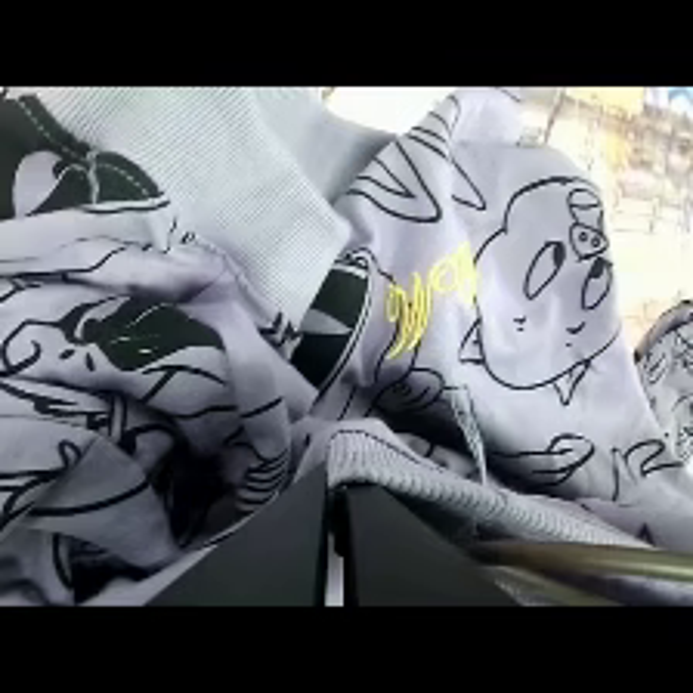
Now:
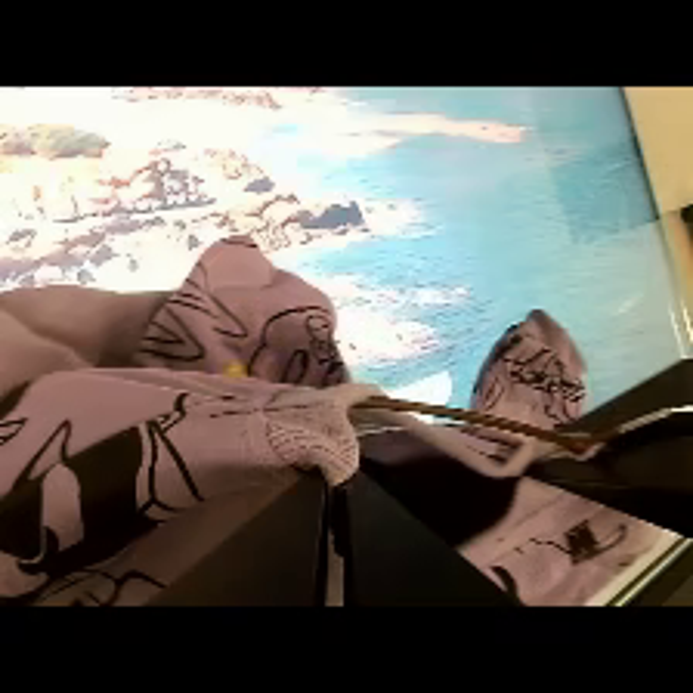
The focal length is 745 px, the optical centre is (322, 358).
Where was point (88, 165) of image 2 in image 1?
out of view
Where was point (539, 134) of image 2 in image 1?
out of view
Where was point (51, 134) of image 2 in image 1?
out of view
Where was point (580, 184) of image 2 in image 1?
out of view
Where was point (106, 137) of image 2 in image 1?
out of view
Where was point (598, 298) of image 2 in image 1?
out of view
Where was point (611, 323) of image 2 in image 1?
out of view
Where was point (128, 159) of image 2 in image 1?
out of view
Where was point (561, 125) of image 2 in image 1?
out of view
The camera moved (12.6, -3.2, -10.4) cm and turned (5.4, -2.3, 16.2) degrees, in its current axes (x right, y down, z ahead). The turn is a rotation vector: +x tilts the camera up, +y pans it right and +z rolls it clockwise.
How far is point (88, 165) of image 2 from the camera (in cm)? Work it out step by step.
Same point in image 1: out of view, so can't triangulate
Estimated depth ≈ 46.4 cm
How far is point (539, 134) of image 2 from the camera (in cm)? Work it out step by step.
Same point in image 1: out of view, so can't triangulate
Estimated depth ≈ 79.4 cm
